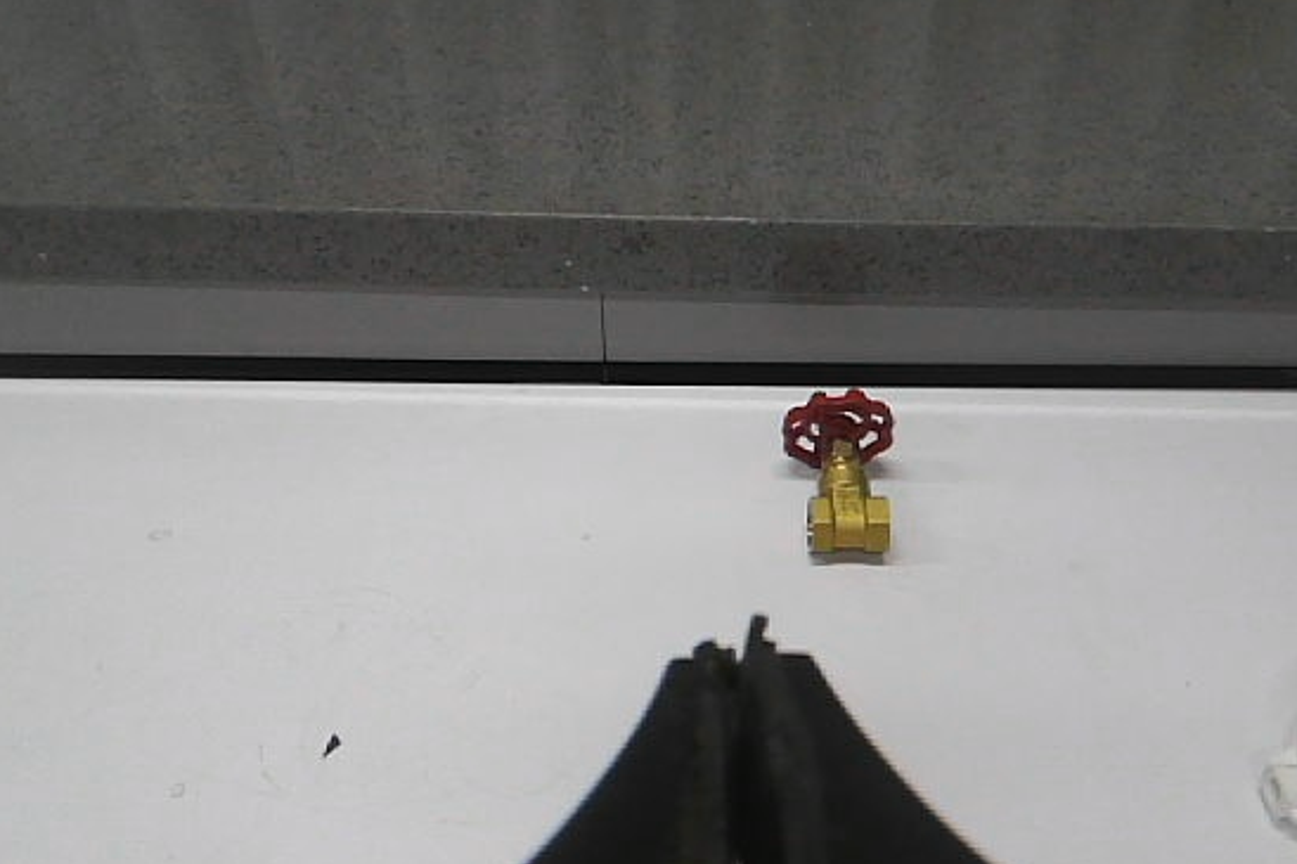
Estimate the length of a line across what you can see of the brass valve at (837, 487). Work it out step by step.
Actual span ≈ 7.2 cm
Edge pixels: (837, 396), (837, 550)
Span in the image = 550 − 396 = 154 px
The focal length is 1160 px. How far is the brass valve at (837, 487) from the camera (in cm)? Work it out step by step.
Depth = focal length × actual span ÷ span in the image = 1160 × 7.2 ÷ 154 = 54.2 cm
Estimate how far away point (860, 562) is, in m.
0.503
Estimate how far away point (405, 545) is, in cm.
50.5
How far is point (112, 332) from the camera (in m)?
0.586
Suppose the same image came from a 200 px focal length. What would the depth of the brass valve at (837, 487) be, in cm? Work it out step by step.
Depth = focal length × actual span ÷ span in the image = 200 × 7.2 ÷ 154 = 9.4 cm
